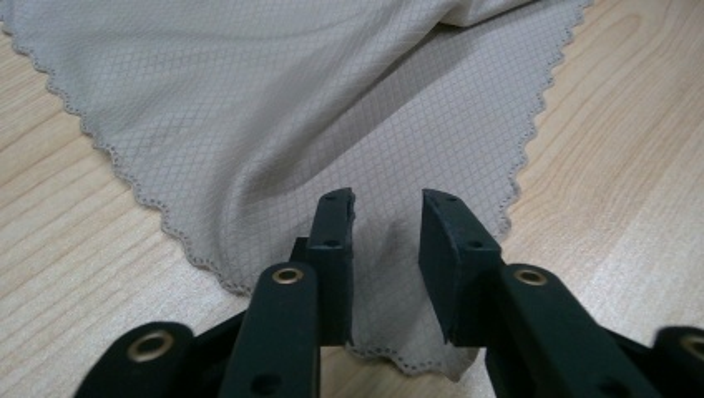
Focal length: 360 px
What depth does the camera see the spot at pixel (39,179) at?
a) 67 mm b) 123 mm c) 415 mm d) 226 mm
b
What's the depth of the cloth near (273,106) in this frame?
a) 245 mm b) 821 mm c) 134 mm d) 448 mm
c
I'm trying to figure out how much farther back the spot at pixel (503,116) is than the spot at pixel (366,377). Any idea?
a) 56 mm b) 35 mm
b
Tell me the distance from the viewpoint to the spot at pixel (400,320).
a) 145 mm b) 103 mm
b
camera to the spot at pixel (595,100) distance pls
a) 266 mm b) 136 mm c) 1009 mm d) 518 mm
b
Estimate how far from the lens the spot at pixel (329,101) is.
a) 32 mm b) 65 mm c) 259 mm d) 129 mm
d
